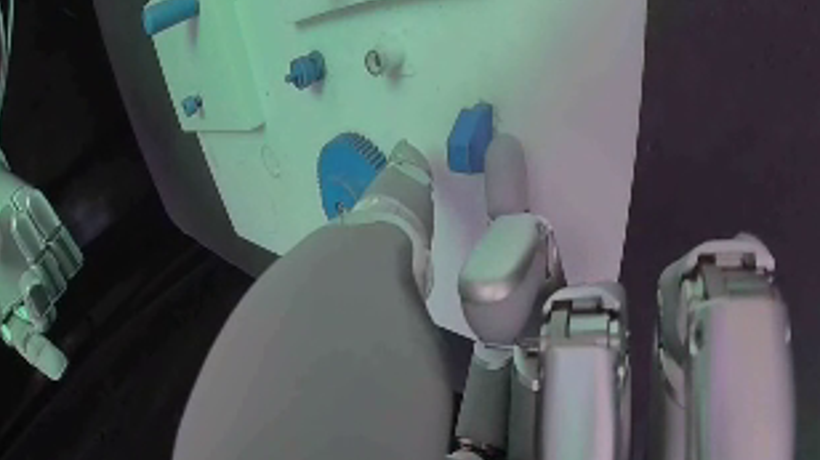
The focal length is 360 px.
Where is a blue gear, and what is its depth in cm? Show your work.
Position in the image: (347, 163)
Edges: (323, 198), (365, 140)
Span in the image = sqrt((365 - 323)^2 + (198 - 140)^2) = 72 px
Real span: about 4.1 cm
Distance from the camera = focal length * real span / span in the image = 360 * 4.1 / 72 = 20.5 cm
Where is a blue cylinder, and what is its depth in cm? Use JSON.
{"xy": [179, 9], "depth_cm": 18.4}
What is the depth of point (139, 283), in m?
0.99
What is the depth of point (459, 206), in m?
0.18
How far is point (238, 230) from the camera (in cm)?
35.7
